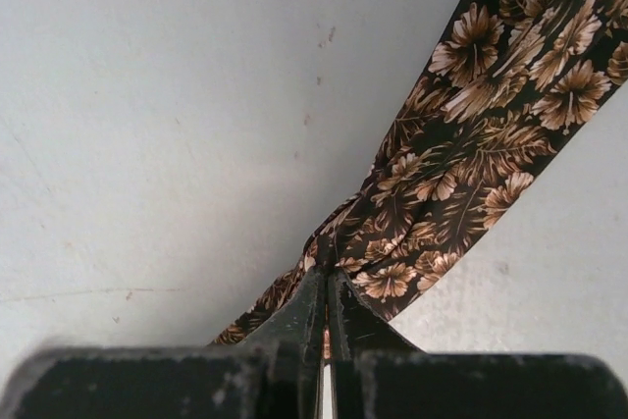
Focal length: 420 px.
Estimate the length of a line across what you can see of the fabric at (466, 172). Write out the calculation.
Actual span ~ 5.6 cm
Edges: (400, 111), (506, 209)
Span in the image = sqrt((506 - 400)**2 + (209 - 111)**2) = 144 px
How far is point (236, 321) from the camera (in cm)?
20.9
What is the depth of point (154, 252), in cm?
19.8
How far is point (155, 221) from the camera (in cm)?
19.0
